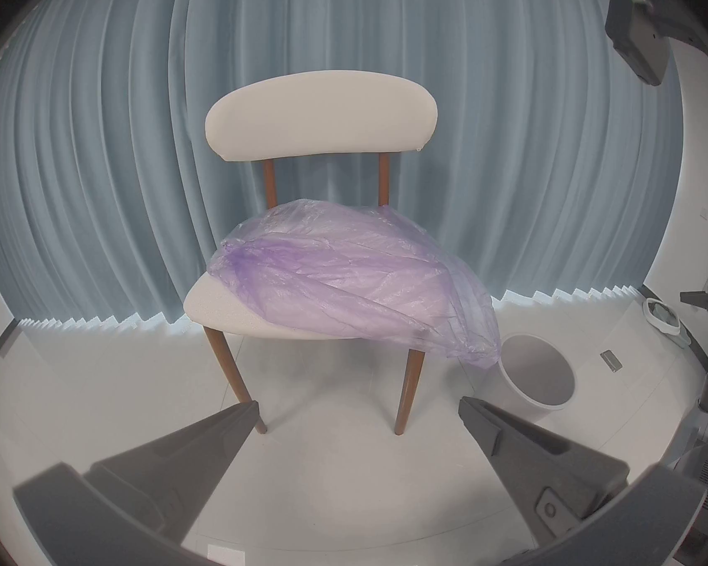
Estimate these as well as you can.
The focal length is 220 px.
The z-distance from the camera to point (542, 380) is 43.2 cm.
The z-distance from the camera to point (366, 438) is 48.4 cm.
The z-distance from the camera to point (234, 245) is 32.5 cm.
The z-distance from the camera to point (321, 472) is 40.3 cm.
The z-distance from the camera to point (235, 125) is 36.1 cm.
